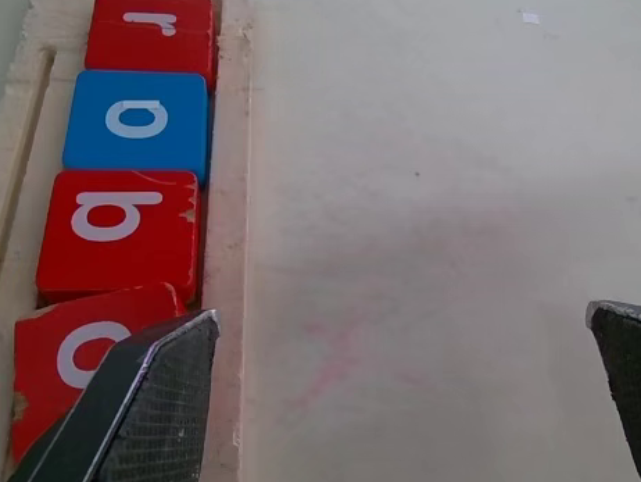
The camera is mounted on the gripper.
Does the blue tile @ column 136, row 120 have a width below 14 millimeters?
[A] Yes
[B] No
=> B
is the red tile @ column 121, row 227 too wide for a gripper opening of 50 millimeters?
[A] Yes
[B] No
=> B
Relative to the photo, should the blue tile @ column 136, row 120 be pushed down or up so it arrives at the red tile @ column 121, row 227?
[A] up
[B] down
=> B
